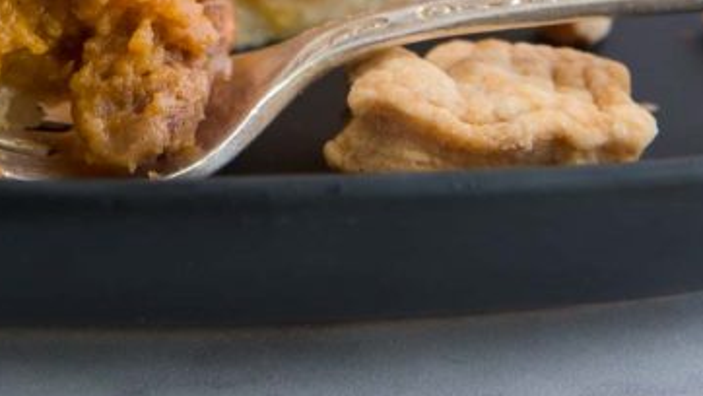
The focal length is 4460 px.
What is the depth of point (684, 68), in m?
0.470
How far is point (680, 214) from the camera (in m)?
0.417
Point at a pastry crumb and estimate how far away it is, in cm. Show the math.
Pixel: (486, 109)
Endpoints: (352, 113), (645, 109)
Span in pixels = √((645 - 352)² + (113 - 109)²) = 293 px
Physical span ≈ 2.9 cm
Depth = focal length × physical span / span in pixels = 4460 × 2.9 / 293 = 44.1 cm
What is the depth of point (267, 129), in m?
0.452
